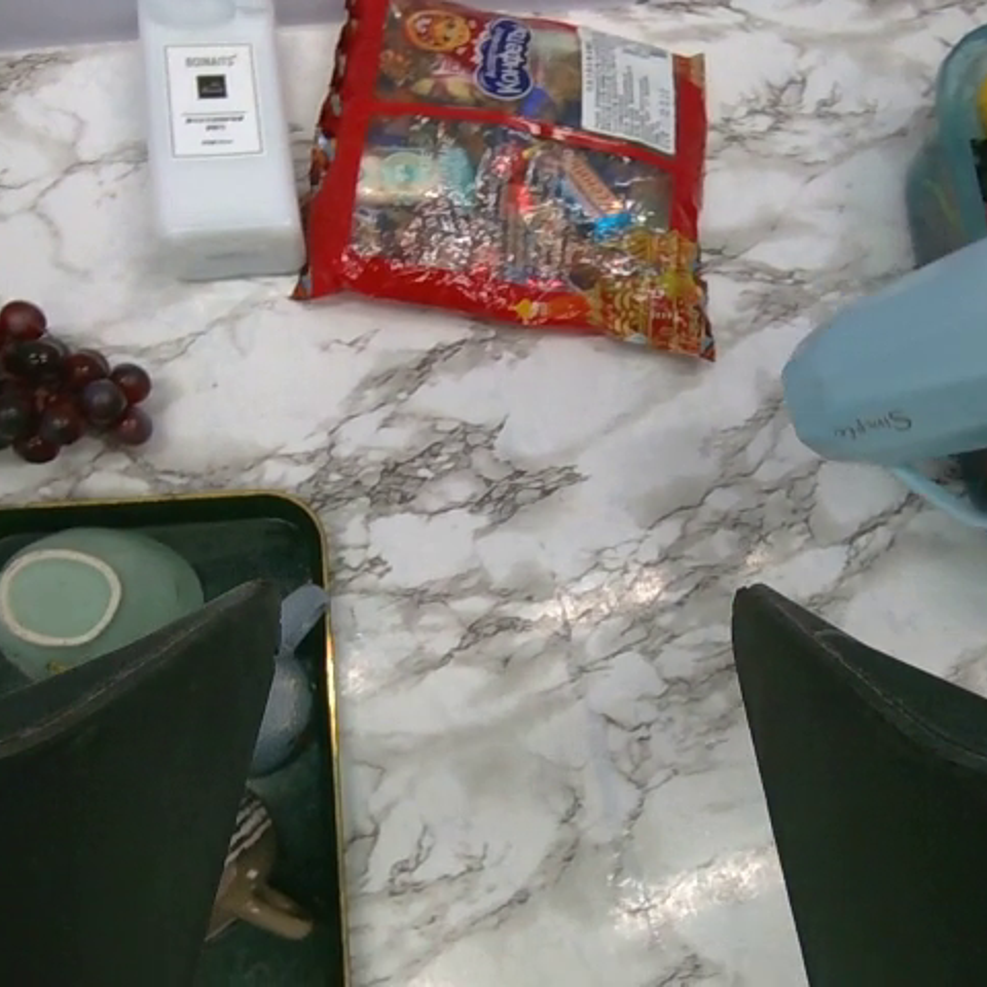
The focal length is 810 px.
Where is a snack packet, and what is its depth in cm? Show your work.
Position in the image: (506, 163)
Opposite edges: (320, 141), (700, 198)
Size in pixels = √((700 - 320)² + (198 - 141)²) = 384 px
Real size ≈ 22.6 cm
Depth = focal length · real size / size in pixels = 810 · 22.6 / 384 = 47.7 cm
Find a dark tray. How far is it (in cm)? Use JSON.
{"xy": [237, 539], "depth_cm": 42.0}
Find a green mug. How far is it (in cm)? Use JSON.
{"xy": [87, 591], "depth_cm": 34.4}
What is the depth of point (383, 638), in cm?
42.4
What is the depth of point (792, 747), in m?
0.12
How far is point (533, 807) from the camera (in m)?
0.41
